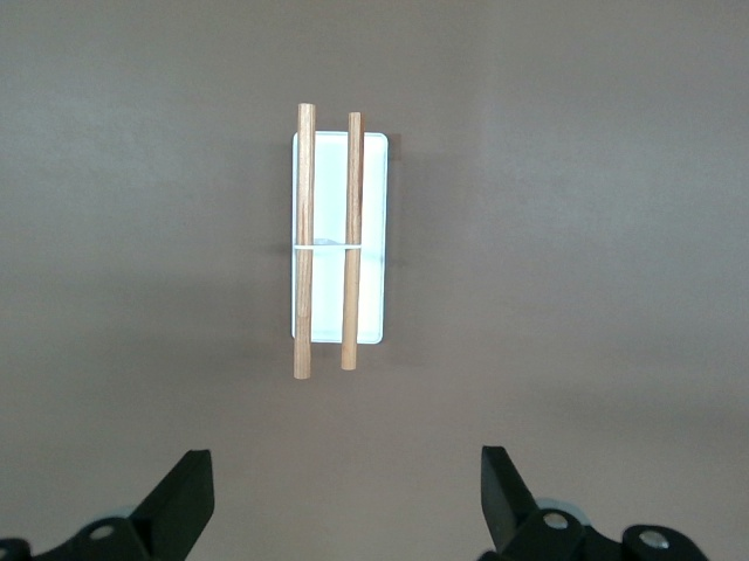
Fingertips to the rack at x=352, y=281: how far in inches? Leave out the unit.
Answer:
10.8
